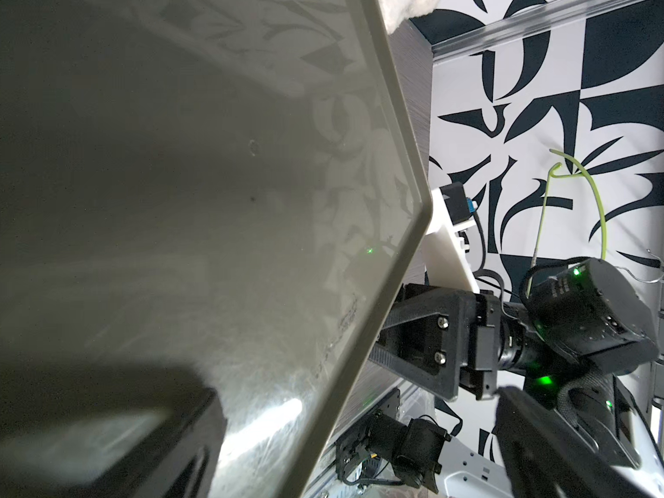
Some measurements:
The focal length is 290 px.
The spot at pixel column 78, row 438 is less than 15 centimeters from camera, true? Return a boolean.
True
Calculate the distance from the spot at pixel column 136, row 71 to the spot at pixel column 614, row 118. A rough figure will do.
I get 77 centimeters.
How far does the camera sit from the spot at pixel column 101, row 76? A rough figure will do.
Roughly 7 centimeters from the viewpoint.
